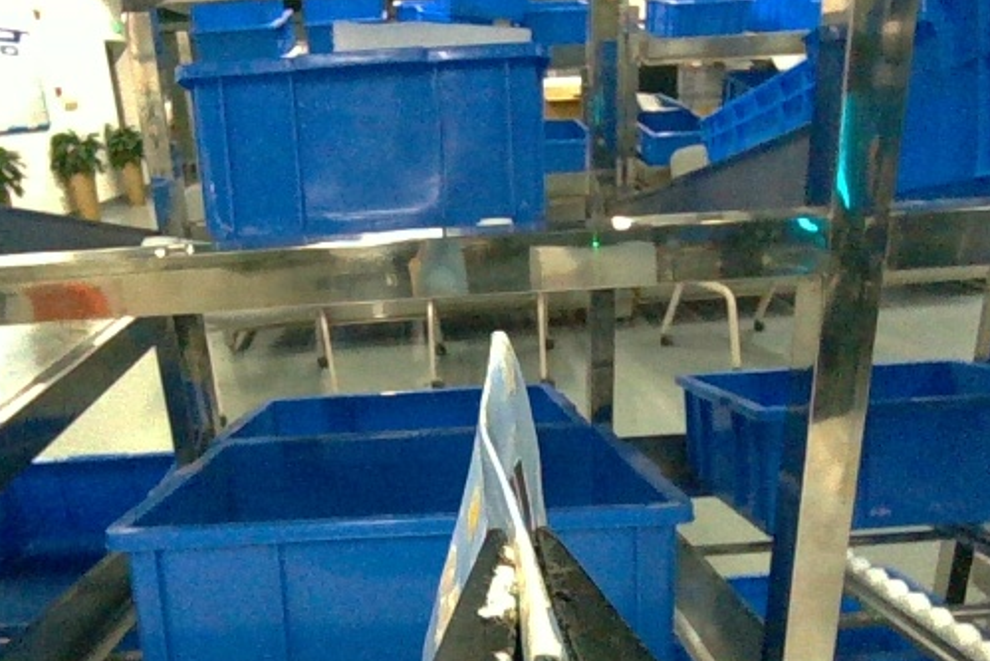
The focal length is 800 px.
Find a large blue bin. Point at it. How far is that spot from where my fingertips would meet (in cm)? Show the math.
Where the fingertips would meet: at (513, 558), depth ~ 10.0 cm
Large blue bin: at (411, 137), depth ~ 75.9 cm
Forward = object depth - fingertip depth = 75.9 - 10.0 = 65.9 cm
Right of the fingertips ~ -4.0 cm
Down from the fingertips ~ -25.2 cm
Distance = sqrt(forward**2 + right**2 + down**2) = sqrt(65.9**2 + (-4.0)**2 + (-25.2)**2) = 70.7 cm
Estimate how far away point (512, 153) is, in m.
0.764
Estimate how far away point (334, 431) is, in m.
1.296
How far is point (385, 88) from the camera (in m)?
0.749
